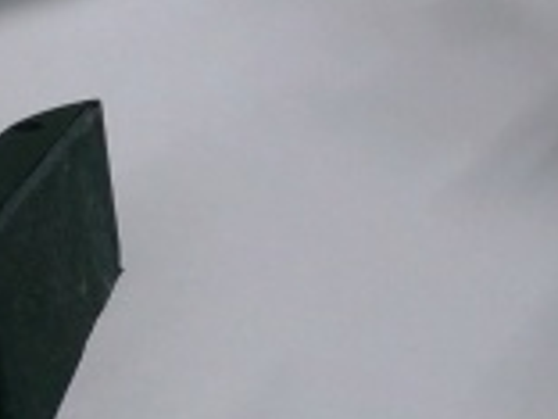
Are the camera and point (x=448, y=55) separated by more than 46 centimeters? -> no
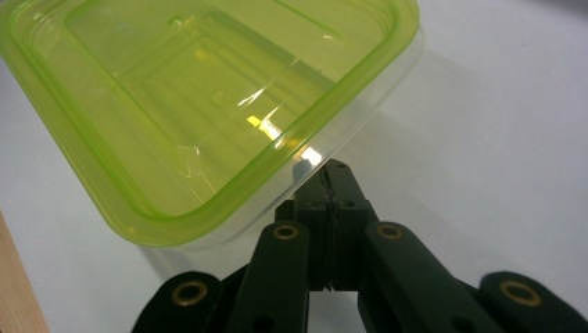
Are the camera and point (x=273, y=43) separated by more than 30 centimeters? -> no
